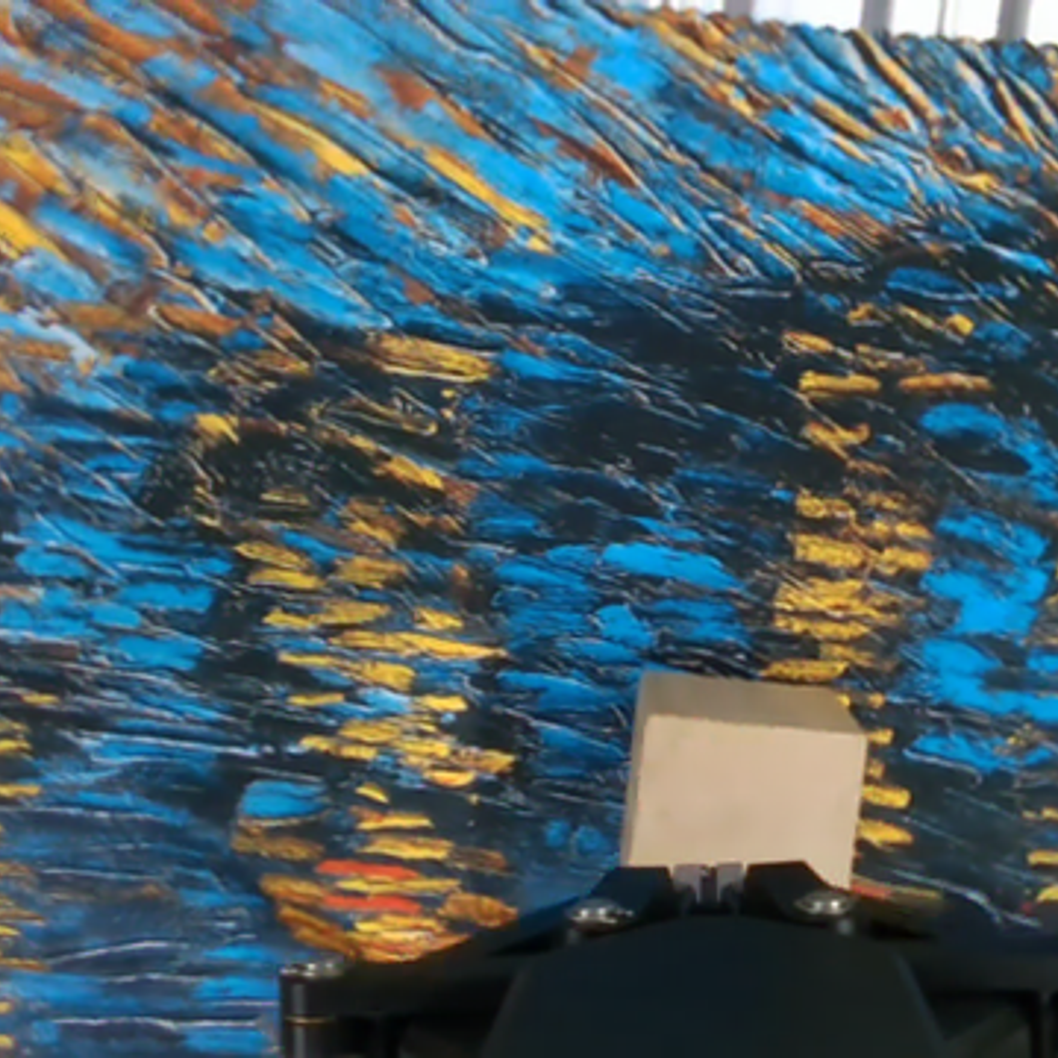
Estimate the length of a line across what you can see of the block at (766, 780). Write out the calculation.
Physical size: about 5.9 cm
Endpoints: (632, 767), (860, 790)
Size in pixels = sqrt((860 - 632)^2 + (790 - 767)^2) = 229 px
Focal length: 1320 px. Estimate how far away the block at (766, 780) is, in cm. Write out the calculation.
Distance from the camera = focal length * physical size / size in pixels = 1320 * 5.9 / 229 = 34.0 cm
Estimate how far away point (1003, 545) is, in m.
0.399
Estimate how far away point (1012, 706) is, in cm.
40.5
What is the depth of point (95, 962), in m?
0.391
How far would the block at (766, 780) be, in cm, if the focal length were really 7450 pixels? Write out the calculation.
Distance from the camera = focal length * physical size / size in pixels = 7450 * 5.9 / 229 = 191.9 cm
